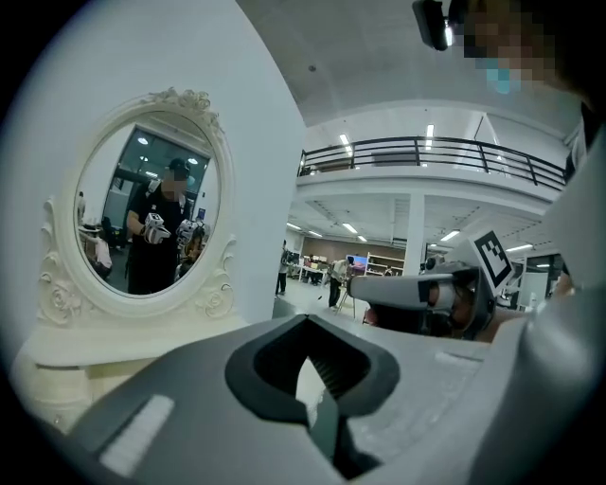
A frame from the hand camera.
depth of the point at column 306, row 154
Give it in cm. 313.6
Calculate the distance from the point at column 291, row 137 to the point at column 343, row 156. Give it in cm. 254.2
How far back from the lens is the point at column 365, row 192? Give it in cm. 230.0
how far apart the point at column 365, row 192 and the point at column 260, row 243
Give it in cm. 226.0
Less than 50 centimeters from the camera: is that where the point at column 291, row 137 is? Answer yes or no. no
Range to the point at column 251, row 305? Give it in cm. 66.0
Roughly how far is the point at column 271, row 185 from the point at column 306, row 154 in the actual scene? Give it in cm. 311.5
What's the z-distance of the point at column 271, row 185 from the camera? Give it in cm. 66.3
